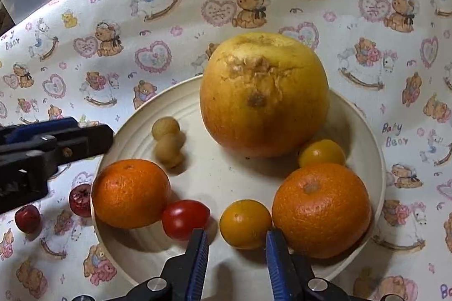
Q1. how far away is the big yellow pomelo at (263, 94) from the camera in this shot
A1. Approximately 12.9 centimetres.

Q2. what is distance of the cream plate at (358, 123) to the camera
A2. Approximately 16.4 centimetres.

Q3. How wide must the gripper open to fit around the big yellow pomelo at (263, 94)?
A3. Approximately 7.9 centimetres.

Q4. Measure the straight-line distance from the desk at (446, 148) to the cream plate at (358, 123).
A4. Approximately 12.8 centimetres.

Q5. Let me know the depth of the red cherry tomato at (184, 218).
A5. Approximately 13.6 centimetres.

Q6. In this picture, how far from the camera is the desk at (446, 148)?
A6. Approximately 19.2 centimetres.

